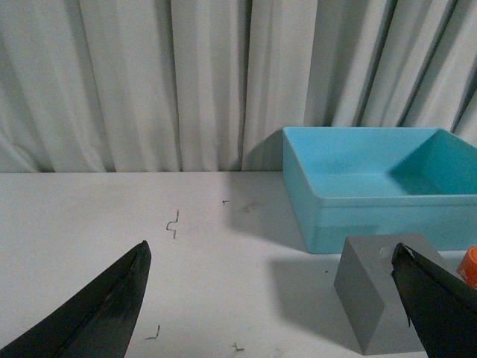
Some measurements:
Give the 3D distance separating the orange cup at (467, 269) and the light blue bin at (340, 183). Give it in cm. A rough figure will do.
approx. 29 cm

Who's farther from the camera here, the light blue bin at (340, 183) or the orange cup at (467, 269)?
the light blue bin

